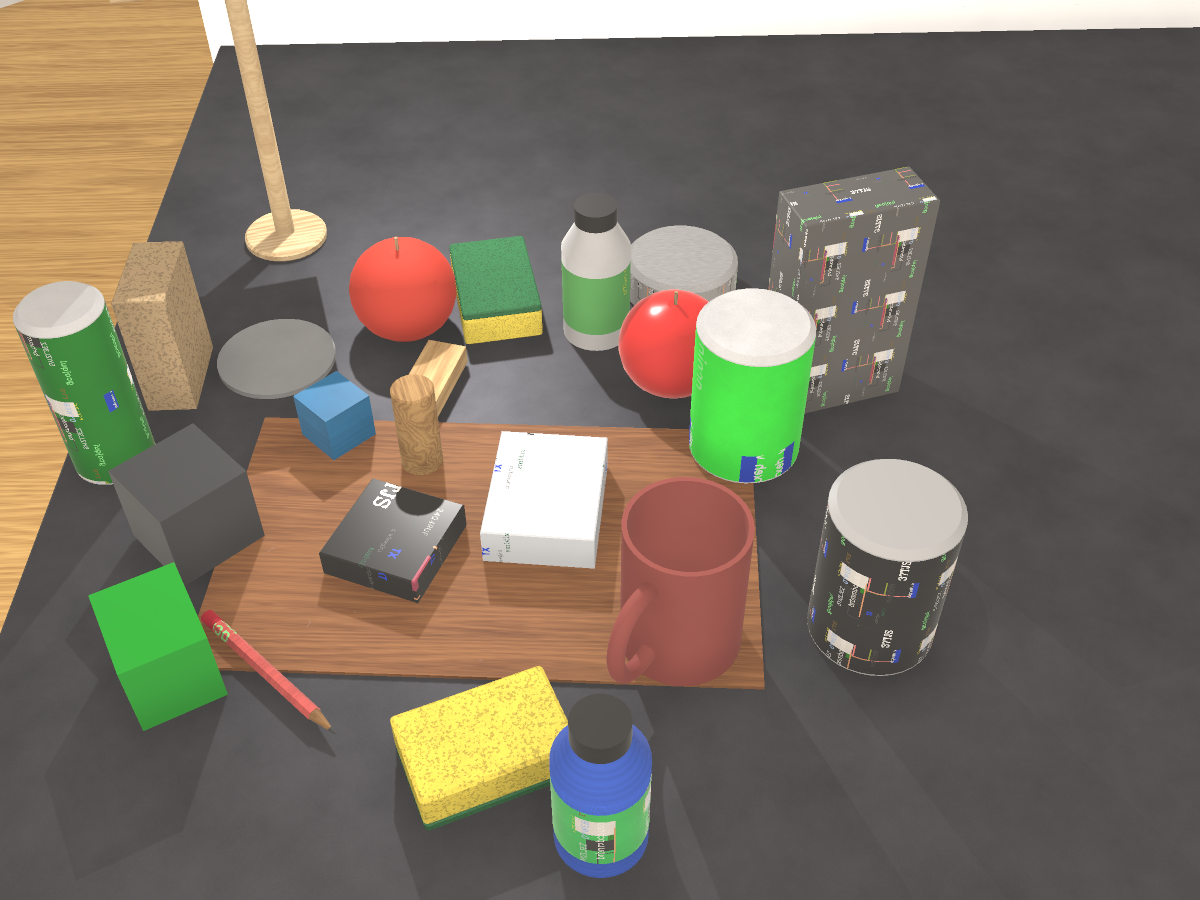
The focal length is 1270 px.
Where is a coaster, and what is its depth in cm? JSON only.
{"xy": [276, 358], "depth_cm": 92.7}
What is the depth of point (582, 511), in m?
0.784
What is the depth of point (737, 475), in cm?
82.9
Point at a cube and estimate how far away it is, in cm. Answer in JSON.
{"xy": [188, 502], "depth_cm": 74.8}
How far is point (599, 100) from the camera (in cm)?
119.4
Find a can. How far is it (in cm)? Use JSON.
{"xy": [884, 565], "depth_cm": 66.2}
